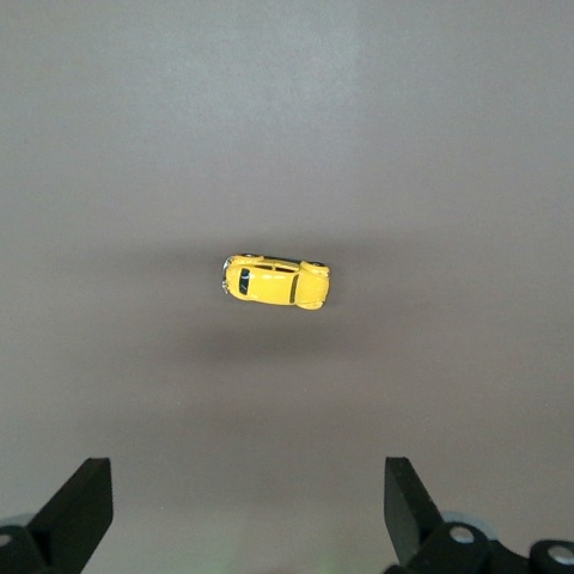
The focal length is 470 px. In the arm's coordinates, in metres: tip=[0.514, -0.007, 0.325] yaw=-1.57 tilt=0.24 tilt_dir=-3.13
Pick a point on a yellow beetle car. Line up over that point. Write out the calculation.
Yellow beetle car: pixel (252, 278)
Spot straight below the gripper: (266, 248)
Error right in the image ≈ -0.013 m
Error up in the image ≈ -0.020 m
Image right, in the arm's axes = (cos(yaw), sin(yaw)) = (cos(-1.57), sin(-1.57)) = (0.001, -1.000)
Image up, in the arm's axes = (-sin(yaw), cos(yaw)) = (1.000, 0.001)
Move = error right * image right + error up * image up = -0.013 * (0.001, -1.000) + (-0.020) * (1.000, 0.001) = (-0.020, 0.013) m
Goal = tip + move = (0.514, -0.007) + (-0.020, 0.013) = (0.494, 0.006) m
Length of the move = sqrt((-0.020)^2 + 0.013^2) = 0.024 m
Already lined up (within 0.02 m)? 0.024 >= 0.02, so no
